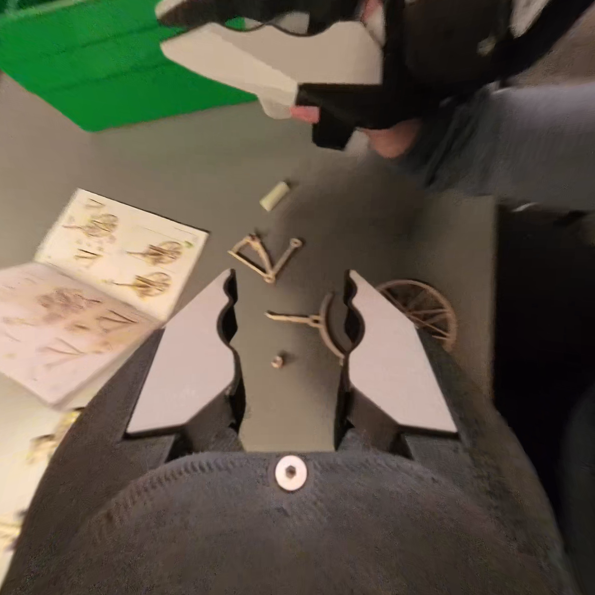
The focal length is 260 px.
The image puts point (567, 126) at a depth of one hundred sixty millimetres.
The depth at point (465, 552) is forty-one millimetres.
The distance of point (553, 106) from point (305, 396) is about two hundred forty-seven millimetres.
